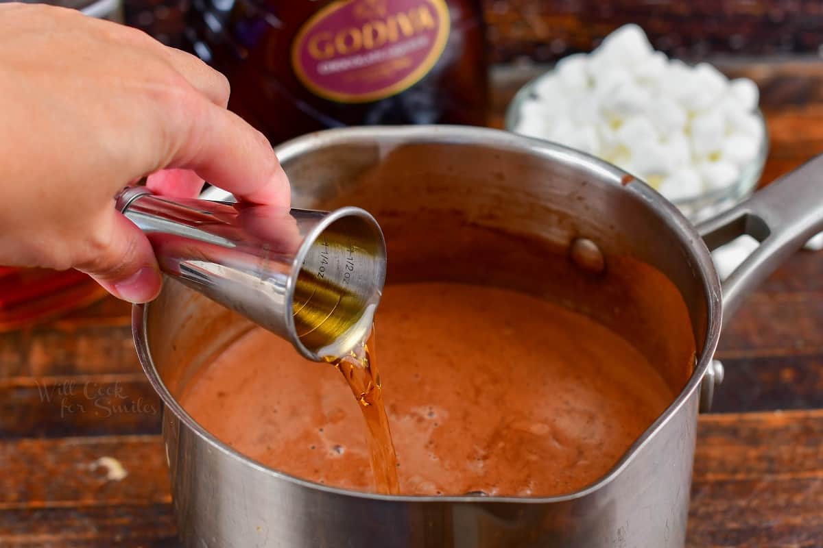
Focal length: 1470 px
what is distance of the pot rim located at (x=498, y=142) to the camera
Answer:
49.1 centimetres
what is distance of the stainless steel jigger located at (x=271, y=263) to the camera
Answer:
37.7 centimetres
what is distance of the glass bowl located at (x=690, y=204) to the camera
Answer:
57.3 centimetres
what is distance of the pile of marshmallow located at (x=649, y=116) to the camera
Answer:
60.1 centimetres
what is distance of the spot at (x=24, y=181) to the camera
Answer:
34.8 centimetres
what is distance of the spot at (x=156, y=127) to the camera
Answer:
36.9 centimetres
